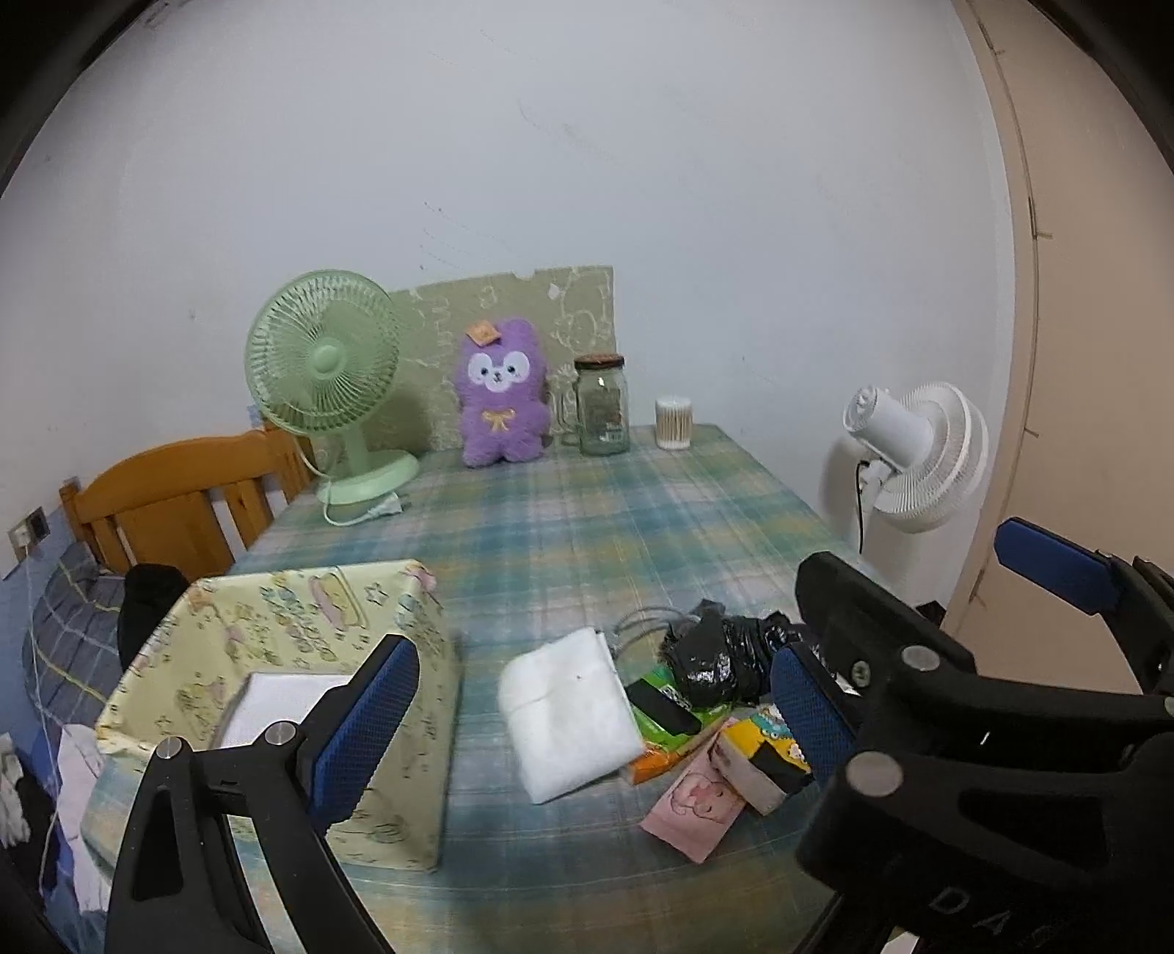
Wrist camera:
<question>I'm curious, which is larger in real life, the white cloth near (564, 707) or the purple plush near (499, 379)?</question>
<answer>the purple plush</answer>
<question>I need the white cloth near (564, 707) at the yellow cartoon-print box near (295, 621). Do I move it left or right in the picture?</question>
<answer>left</answer>
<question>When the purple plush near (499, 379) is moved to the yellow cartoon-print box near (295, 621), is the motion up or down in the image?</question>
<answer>down</answer>
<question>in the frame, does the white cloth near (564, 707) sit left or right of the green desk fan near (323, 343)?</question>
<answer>right</answer>
